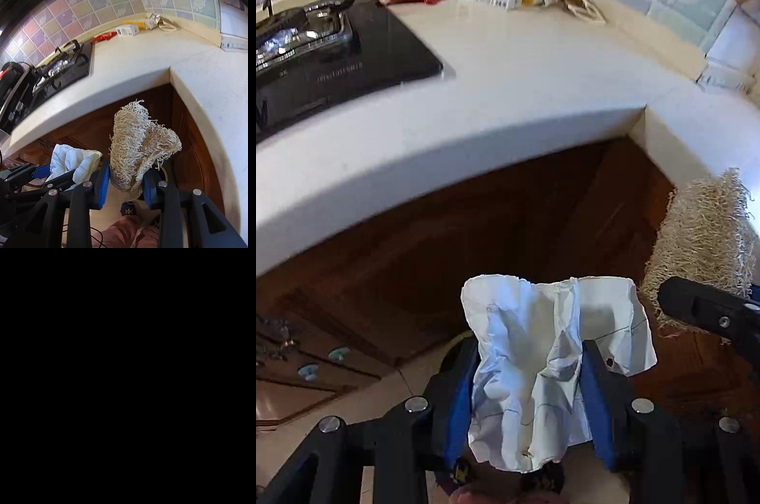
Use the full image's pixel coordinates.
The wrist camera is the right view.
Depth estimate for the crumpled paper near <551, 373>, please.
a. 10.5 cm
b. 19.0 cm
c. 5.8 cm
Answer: a
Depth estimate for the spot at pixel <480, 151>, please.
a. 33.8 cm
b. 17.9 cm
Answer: b
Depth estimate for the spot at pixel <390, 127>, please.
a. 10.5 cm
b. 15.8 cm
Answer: b
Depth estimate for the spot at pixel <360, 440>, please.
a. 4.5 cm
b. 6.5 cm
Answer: b
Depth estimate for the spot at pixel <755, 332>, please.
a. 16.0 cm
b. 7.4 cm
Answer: b
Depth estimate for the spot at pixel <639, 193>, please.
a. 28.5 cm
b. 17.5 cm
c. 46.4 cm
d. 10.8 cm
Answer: a
